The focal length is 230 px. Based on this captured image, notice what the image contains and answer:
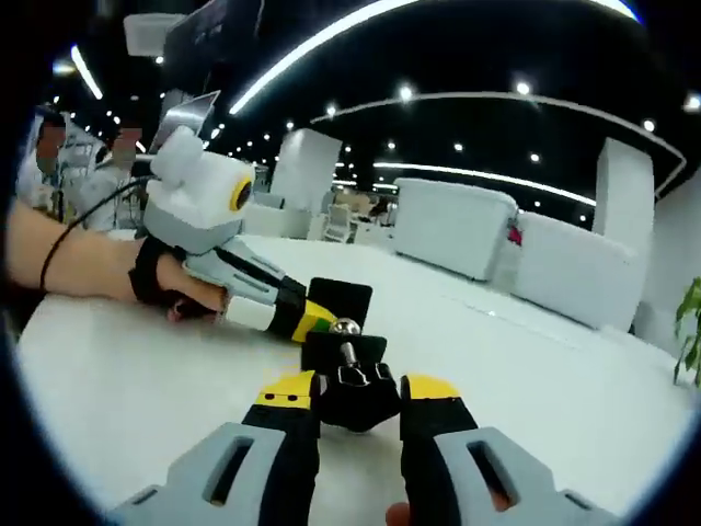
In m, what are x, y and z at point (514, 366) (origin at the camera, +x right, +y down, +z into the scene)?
(0.162, 0.110, 0.191)

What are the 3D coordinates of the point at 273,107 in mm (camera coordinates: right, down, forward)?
(-1670, -2915, 3379)

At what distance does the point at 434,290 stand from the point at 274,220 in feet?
5.801

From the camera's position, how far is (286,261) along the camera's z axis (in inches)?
16.15

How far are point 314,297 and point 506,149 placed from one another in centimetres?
455.1

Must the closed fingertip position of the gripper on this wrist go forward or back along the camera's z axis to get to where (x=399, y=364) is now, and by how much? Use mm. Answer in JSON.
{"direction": "forward", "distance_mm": 47}

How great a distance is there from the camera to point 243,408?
0.092 metres

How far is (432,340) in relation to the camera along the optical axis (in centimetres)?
23.0

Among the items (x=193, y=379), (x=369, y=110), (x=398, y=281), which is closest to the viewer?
(x=193, y=379)

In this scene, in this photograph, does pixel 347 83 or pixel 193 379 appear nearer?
pixel 193 379

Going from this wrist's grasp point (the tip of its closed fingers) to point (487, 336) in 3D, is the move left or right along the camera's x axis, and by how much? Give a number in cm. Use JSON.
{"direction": "right", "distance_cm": 15.4}

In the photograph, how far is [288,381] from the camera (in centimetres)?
8.9

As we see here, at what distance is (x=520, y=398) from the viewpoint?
5.41 inches

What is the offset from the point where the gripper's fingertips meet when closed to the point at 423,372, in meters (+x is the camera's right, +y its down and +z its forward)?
(0.038, 0.032, 0.041)

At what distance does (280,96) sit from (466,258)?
4069 millimetres

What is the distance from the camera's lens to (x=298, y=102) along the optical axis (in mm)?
3213

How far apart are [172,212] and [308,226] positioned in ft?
12.145

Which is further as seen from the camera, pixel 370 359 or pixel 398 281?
pixel 398 281

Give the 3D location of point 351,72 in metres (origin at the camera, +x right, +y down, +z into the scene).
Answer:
(-0.158, -2.609, 2.368)

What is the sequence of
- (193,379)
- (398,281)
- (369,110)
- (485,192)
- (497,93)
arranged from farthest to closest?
(369,110) → (497,93) → (485,192) → (398,281) → (193,379)

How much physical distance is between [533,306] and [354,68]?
10.735 feet

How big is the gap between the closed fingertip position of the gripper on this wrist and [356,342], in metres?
0.018

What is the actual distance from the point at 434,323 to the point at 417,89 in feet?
11.177

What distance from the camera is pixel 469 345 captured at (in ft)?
0.755

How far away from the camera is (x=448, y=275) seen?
0.665 metres

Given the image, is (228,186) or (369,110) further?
(369,110)

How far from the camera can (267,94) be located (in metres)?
2.935
